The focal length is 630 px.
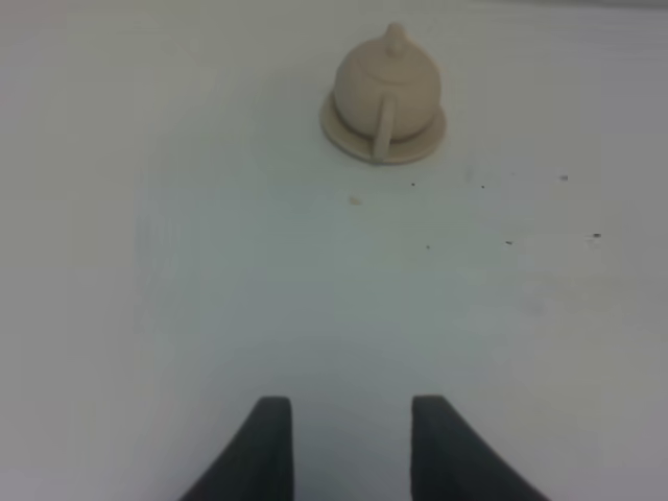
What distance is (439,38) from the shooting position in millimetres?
605

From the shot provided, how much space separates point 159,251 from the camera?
0.43 metres

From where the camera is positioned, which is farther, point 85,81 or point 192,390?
point 85,81

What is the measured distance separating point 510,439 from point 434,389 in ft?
0.17

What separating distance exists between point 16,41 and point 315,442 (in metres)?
0.43

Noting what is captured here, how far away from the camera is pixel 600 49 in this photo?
61.5 centimetres

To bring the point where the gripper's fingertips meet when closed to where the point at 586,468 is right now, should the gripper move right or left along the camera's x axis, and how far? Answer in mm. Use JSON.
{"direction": "right", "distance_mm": 140}

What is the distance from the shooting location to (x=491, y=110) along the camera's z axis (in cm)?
55.0

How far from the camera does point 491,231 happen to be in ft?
1.54

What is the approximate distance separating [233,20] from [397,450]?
42.2 centimetres

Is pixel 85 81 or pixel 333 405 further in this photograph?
pixel 85 81

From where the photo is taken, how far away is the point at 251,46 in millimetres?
571

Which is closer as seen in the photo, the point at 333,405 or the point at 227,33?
the point at 333,405

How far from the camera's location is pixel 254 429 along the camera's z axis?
10.3 cm

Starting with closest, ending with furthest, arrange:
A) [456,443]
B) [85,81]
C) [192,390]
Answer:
[456,443] → [192,390] → [85,81]

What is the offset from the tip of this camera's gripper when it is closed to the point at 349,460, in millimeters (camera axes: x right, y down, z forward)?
(2, 87, 237)

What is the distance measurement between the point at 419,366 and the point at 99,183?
265 millimetres

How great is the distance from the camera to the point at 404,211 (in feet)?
1.54

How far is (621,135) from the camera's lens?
1.784 feet

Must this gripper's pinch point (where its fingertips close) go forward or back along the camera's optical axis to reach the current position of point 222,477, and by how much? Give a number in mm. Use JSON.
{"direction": "back", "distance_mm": 35}

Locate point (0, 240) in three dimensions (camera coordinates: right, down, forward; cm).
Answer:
(-22.8, -1.0, 43.0)

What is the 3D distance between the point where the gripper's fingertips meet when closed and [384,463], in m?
0.26

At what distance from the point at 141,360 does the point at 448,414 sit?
31.1 cm

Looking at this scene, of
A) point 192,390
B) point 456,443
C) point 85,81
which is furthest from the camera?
point 85,81

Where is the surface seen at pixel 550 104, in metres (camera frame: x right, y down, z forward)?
(0.185, -0.132, 0.561)

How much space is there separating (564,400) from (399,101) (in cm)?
24.0

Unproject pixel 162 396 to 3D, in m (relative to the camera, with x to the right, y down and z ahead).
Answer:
(-0.104, 0.083, 0.374)
